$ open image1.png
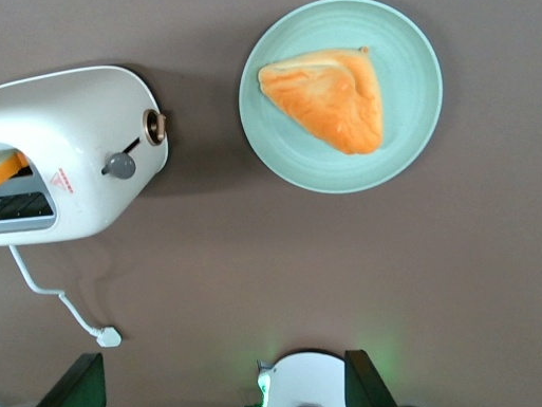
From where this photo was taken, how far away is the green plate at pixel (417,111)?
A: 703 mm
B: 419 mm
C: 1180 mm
B
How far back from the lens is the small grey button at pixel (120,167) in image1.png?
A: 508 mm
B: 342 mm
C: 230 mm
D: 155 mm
B
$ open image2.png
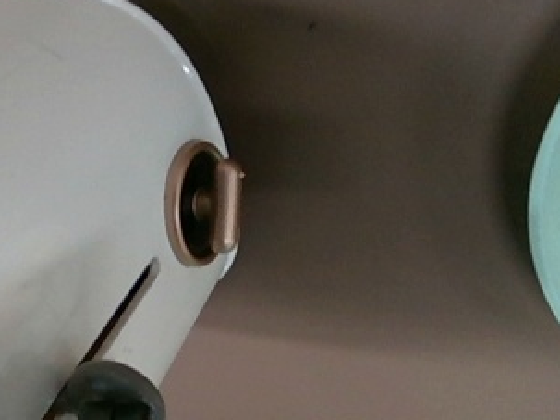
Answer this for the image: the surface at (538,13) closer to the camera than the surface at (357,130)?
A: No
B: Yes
B
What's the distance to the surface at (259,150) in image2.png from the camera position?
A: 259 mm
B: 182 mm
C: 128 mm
A
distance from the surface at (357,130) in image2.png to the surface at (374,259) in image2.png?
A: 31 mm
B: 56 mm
B
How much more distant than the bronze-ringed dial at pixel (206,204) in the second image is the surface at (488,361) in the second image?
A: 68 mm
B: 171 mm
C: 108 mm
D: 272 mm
A
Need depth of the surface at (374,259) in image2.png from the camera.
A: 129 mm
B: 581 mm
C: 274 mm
C
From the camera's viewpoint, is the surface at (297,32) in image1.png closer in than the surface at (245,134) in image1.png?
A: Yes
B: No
A
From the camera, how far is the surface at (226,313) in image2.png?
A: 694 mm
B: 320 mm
B
